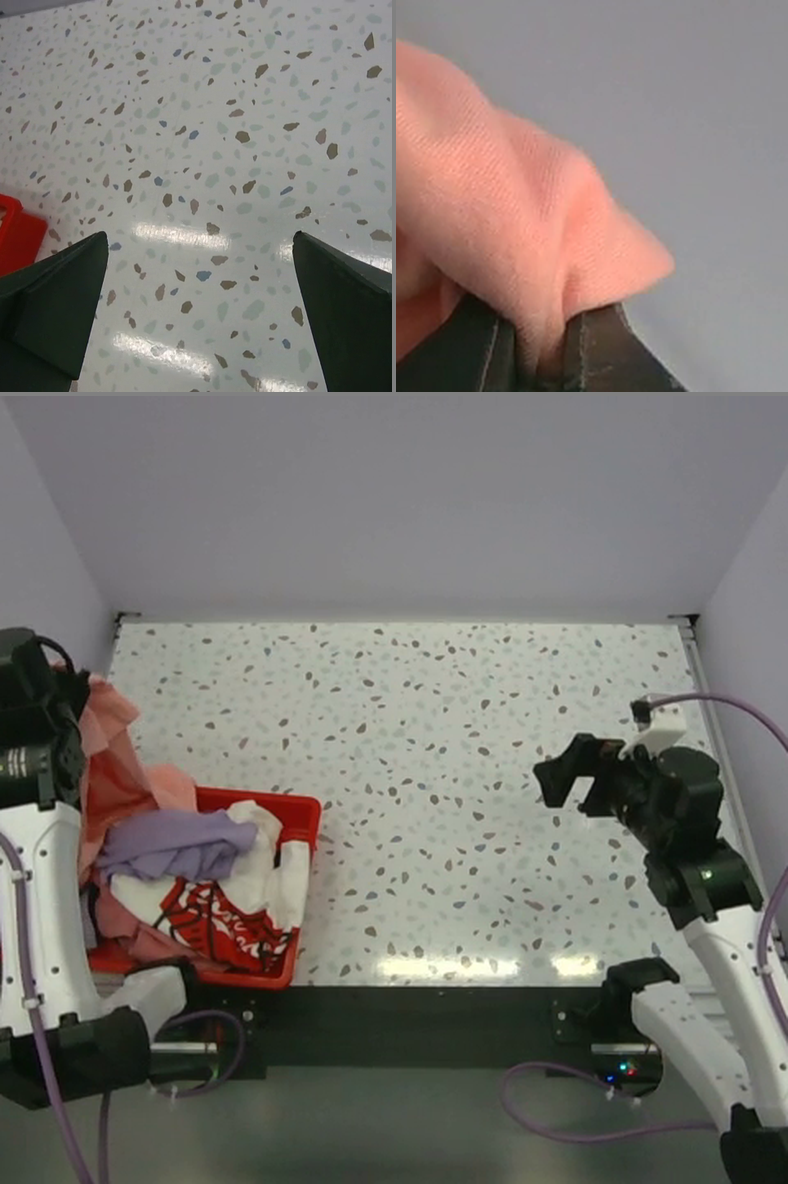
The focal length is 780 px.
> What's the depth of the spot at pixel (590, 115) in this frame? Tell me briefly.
It's roughly 659 millimetres from the lens.
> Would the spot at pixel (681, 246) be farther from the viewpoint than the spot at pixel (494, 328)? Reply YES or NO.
YES
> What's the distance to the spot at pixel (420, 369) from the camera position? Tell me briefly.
Roughly 91 millimetres from the viewpoint.
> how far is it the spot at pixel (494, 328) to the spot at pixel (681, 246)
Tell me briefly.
About 631 millimetres, straight-line.
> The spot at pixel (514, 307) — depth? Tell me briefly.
It's roughly 109 millimetres from the lens.
